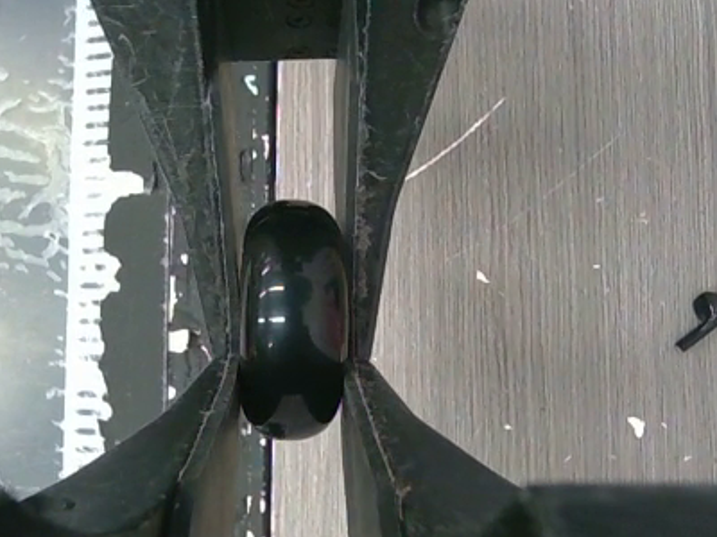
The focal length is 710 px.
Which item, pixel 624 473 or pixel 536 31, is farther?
pixel 536 31

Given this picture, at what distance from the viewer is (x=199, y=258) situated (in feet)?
0.456

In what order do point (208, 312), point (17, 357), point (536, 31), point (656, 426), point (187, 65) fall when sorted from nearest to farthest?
point (187, 65) < point (208, 312) < point (656, 426) < point (536, 31) < point (17, 357)

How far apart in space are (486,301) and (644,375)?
8.6cm

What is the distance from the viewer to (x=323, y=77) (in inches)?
15.92

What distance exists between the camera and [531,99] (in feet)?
1.262

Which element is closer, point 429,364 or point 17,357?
point 429,364

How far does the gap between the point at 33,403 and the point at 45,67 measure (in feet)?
0.694

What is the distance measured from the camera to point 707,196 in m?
0.367

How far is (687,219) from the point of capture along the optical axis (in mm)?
367

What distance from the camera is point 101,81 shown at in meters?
0.425

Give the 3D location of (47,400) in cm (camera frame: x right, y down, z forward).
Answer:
(-19.0, 8.0, 41.3)

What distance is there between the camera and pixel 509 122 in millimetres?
386

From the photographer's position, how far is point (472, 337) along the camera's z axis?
379 mm

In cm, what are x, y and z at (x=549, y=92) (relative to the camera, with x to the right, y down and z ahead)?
(10.0, -9.3, 38.4)

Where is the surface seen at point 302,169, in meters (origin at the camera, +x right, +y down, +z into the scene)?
(-0.033, -0.056, 0.402)

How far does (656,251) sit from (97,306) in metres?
0.313

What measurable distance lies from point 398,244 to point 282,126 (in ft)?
0.317

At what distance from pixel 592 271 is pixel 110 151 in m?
0.285

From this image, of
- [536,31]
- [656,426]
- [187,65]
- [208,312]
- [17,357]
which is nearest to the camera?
[187,65]

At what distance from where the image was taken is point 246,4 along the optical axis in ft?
0.503

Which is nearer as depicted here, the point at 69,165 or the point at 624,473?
the point at 624,473

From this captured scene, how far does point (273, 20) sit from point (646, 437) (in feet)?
0.969
